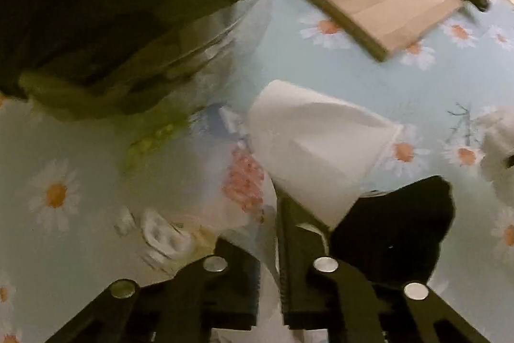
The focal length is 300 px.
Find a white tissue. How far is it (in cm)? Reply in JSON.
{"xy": [317, 145], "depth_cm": 18.0}
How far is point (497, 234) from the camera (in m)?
0.207
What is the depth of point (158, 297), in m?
0.068
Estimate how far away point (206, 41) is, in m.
0.157
